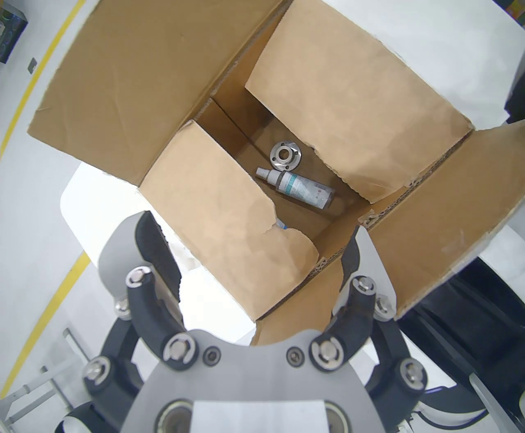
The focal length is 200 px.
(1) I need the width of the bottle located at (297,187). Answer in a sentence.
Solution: It's about 3.8 cm across.
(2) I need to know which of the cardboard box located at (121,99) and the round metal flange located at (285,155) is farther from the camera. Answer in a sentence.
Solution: The round metal flange, it's more distant.
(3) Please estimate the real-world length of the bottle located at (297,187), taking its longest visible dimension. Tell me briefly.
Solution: Approximately 14.0 cm.
